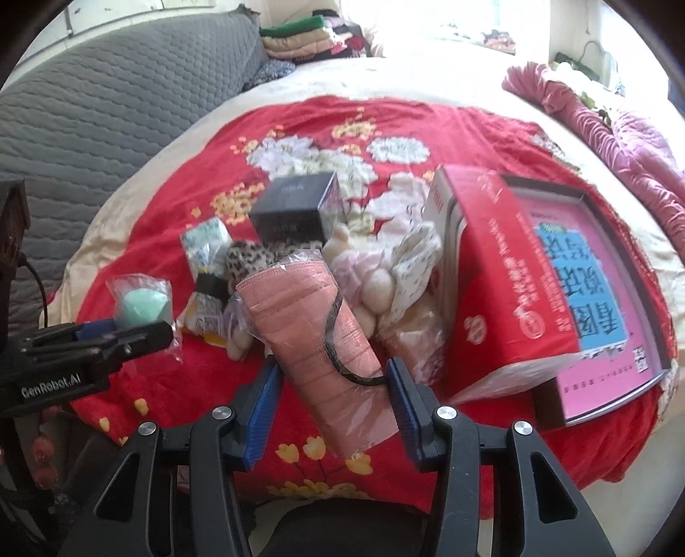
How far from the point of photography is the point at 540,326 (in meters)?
0.114

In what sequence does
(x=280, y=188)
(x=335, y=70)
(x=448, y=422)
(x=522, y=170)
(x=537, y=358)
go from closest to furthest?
(x=448, y=422) < (x=537, y=358) < (x=280, y=188) < (x=522, y=170) < (x=335, y=70)

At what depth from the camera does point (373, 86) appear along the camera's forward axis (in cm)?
68.7

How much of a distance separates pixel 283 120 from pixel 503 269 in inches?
23.16

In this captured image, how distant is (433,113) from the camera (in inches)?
18.94

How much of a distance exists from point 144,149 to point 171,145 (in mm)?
93

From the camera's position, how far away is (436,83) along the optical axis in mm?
707

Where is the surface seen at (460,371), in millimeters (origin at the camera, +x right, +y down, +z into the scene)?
(79, 50, 153)

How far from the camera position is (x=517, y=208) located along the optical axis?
168 mm

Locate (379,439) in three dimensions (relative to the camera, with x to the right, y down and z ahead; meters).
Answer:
(0.020, 0.069, 0.110)

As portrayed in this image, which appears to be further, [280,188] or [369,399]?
[280,188]

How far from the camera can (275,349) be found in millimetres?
109

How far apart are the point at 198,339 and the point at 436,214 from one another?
0.244 meters

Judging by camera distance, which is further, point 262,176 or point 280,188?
point 262,176

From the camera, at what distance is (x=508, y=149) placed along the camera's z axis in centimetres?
36.4

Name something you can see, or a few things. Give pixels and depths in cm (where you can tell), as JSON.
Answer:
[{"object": "tray", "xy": [612, 300]}, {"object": "pale plush toy", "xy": [368, 279], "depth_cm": 17.3}, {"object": "pink pack", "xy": [317, 343], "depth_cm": 10.7}, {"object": "red box", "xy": [505, 291], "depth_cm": 12.8}]

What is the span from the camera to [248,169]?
0.409 meters

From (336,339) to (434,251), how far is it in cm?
8.9
